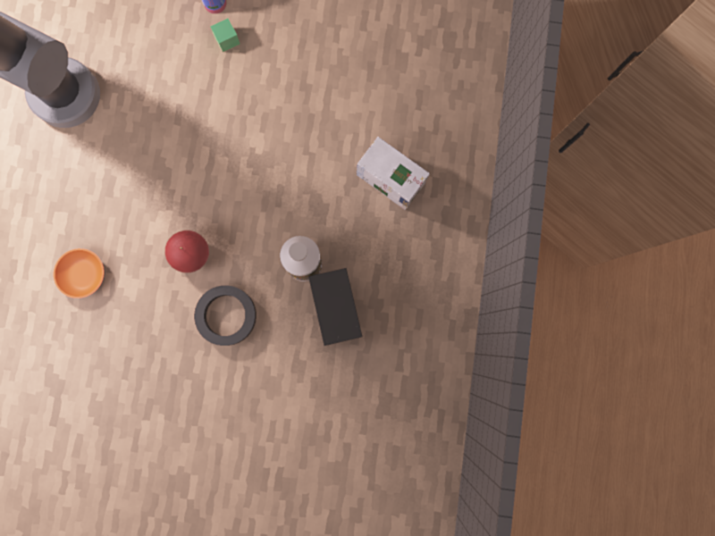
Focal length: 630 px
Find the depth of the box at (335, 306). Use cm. 111.3 cm
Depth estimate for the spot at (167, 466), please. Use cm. 115.5 cm
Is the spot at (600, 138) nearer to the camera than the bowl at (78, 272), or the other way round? the bowl at (78, 272)
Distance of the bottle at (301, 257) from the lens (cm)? 103.8 cm
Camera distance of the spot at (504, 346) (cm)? 97.5 cm
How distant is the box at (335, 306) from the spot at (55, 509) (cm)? 62.7 cm
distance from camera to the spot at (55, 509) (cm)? 114.2 cm
